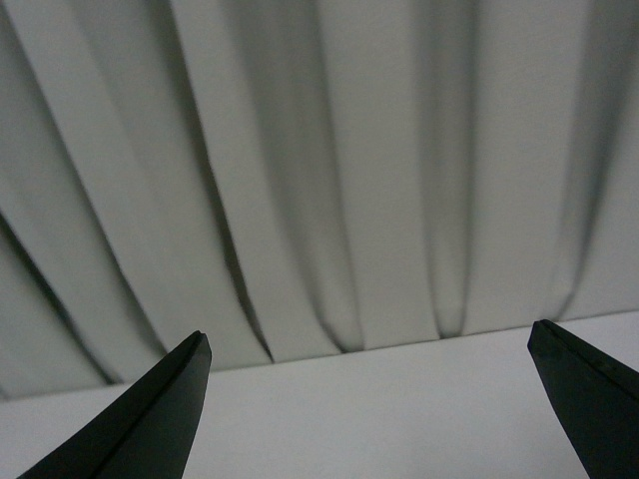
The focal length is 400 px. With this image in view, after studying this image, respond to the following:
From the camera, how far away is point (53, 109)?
0.321m

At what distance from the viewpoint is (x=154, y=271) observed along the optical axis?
418mm

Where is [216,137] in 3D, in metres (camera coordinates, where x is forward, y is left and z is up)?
(0.332, 0.087, 0.090)

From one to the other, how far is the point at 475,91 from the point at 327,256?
0.214m

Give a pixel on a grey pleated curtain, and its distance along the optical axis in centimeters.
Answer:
[329, 180], 39.0 centimeters

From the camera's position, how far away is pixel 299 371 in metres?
0.500

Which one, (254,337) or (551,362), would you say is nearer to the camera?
(551,362)

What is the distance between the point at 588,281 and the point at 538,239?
0.106m

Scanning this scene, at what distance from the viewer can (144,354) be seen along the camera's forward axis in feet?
1.659

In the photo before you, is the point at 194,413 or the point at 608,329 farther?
the point at 608,329

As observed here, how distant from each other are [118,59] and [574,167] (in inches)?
16.51

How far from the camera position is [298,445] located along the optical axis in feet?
1.352

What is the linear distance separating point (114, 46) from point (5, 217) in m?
0.218

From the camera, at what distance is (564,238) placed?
42.8 centimetres

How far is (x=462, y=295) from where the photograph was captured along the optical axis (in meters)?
0.470

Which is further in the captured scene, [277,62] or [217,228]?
[217,228]

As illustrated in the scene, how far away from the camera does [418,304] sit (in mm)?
460

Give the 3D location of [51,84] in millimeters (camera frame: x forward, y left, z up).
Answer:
(311, 212, 126)
